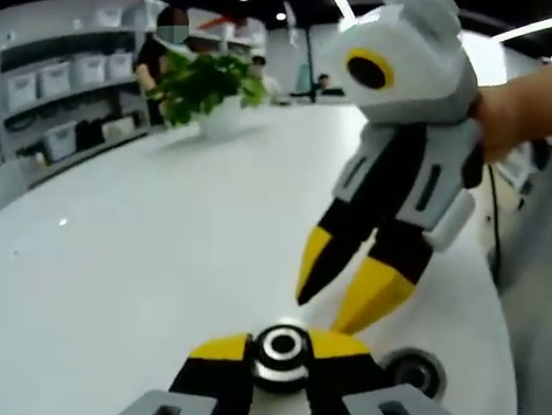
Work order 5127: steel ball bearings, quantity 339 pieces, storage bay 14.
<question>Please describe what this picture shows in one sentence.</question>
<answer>The picture shows a yellow-tipped black gripper holding a round metal part above a white table, with a second hand-held gripper beside it and a plant, shelves and people in the background.</answer>
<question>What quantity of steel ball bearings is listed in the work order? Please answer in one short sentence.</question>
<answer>The work order lists 339 pieces.</answer>
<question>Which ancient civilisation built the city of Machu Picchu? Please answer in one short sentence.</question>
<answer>Machu Picchu was built by the Inca civilisation.</answer>
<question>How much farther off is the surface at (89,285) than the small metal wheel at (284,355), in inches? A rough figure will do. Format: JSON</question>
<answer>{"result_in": 3}</answer>
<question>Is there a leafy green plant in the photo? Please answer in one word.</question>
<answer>Yes</answer>
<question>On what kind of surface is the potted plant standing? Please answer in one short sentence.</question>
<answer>It is standing on a large white table.</answer>
